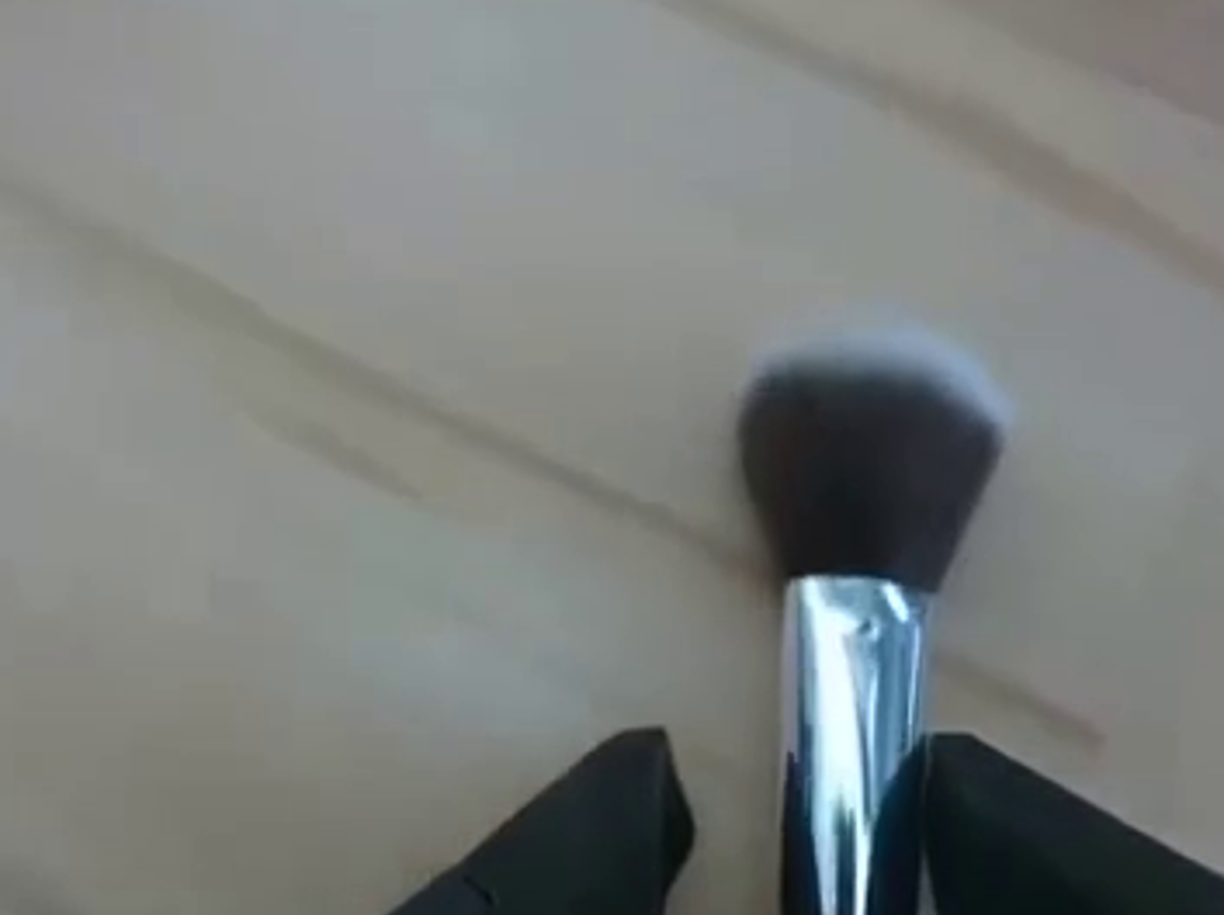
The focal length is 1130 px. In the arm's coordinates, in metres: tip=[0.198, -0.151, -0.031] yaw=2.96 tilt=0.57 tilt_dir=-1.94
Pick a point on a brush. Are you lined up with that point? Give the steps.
Brush: at (861, 608)
Spot straight below the gripper: (790, 768)
Offset right in the image ≈ 0.004 m
Offset up in the image ≈ 0.014 m
Image right, in the arm's axes = (cos(yaw), sin(yaw)) = (cos(2.96), sin(2.96)) = (-0.984, 0.181)
Image up, in the arm's axes = (-sin(yaw), cos(yaw)) = (-0.181, -0.984)
Move = offset right × image right + offset up × image up = 0.004 × (-0.984, 0.181) + 0.014 × (-0.181, -0.984) = (-0.006, -0.013) m
New position = tip + move = (0.198, -0.151) + (-0.006, -0.013) = (0.192, -0.164) m
Length of the move = √((-0.006)² + (-0.013)²) = 0.014 m
Lined up (within 0.02 m)? 0.014 < 0.02, so yes
